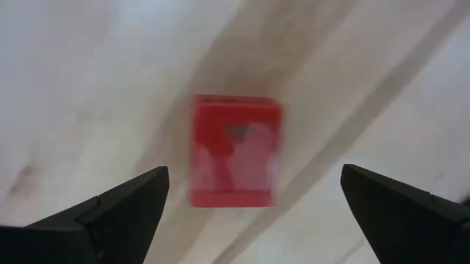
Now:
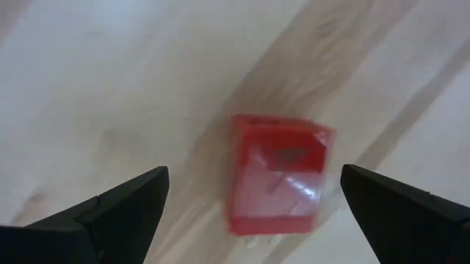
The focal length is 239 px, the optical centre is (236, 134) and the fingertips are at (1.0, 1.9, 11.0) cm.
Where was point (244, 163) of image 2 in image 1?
[199, 139]
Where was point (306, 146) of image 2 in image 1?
[260, 121]
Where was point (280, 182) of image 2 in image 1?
[235, 156]
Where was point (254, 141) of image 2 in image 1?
[207, 118]
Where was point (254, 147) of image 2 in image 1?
[207, 124]
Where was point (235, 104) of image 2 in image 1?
[195, 85]
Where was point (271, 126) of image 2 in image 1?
[224, 104]
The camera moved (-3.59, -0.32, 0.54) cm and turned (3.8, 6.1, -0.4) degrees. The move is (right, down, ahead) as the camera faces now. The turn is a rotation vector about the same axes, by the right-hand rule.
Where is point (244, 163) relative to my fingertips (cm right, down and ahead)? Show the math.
Match in image 1: (199, 139)
Lens distortion: small
Corrected for the turn = (199, 139) rotated by (-3.8, -6.1, 0.4) degrees = (172, 155)
Parallax in x = 172 - 244 = -72 px
Pixels from centre = 172 - 236 = -64 px
Depth = (focal length * move right - pixels from centre * move ahead) / parallax = (239 * (-3.59) - (-64) * 0.54) / (-72) = (-858.01 - (-34.56)) / (-72) = -823.45 / (-72) = 11.4 cm
Right of the camera = (x - centre x) * depth / focal length = (244 - 236) * 11.4 / 239 = 0.4 cm
Down from the camera = (y - centre y) * depth / focal length = (163 - 134) * 11.4 / 239 = 1.4 cm
Offset = (right, down, depth) - fingertips = (0.4, 1.4, 11.4) - (1.0, 1.9, 11.0) = (-0.6, -0.5, 0.4) cm
Would the fingertips close on that exact spot? maybe
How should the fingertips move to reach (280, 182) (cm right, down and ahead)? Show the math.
Match in image 1: (235, 156)
Lens distortion: small
Corrected for the turn = (235, 156) rotated by (-3.8, -6.1, 0.4) degrees = (209, 172)
Parallax in x = 209 - 280 = -71 px
Pixels from centre = 209 - 236 = -27 px
Depth = (focal length * move right - pixels from centre * move ahead) / parallax = (239 * (-3.59) - (-27) * 0.54) / (-71) = (-858.01 - (-14.58)) / (-71) = -843.43 / (-71) = 11.9 cm
Right of the camera = (x - centre x) * depth / focal length = (280 - 236) * 11.9 / 239 = 2.2 cm
Down from the camera = (y - centre y) * depth / focal length = (182 - 134) * 11.9 / 239 = 2.4 cm
Offset = (right, down, depth) - fingertips = (2.2, 2.4, 11.9) - (1.0, 1.9, 11.0) = (1.2, 0.5, 0.9) cm
Would the fingertips close on that exact spot? maybe
